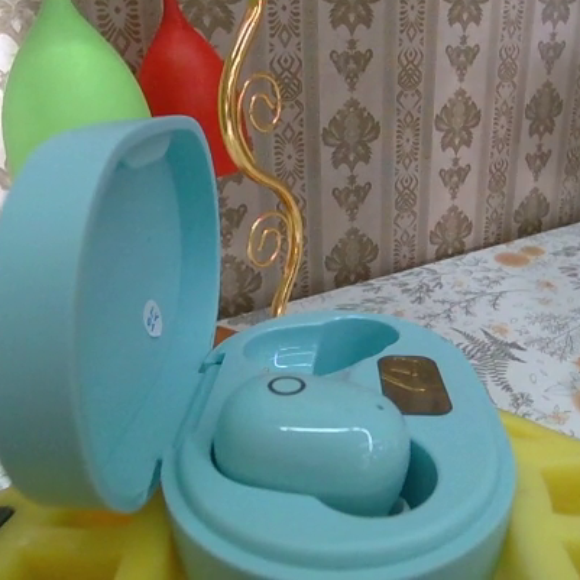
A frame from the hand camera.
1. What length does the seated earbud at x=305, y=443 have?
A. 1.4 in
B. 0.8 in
B
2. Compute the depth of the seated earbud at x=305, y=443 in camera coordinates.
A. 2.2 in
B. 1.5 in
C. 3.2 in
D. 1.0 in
A
